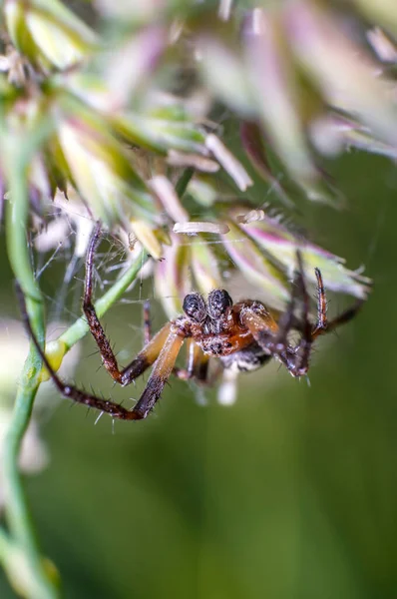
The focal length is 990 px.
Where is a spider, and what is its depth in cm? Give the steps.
Position in the image: (202, 337)
Edge pixels: (44, 361), (355, 313)
Size in pixels = √((355 - 44)² + (361 - 313)²) = 315 px
Actual size ≈ 1.3 cm
Distance = focal length · actual size / size in pixels = 990 · 1.3 / 315 = 4.1 cm
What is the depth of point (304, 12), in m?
0.027
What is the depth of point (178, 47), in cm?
2.8
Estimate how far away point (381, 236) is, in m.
0.051
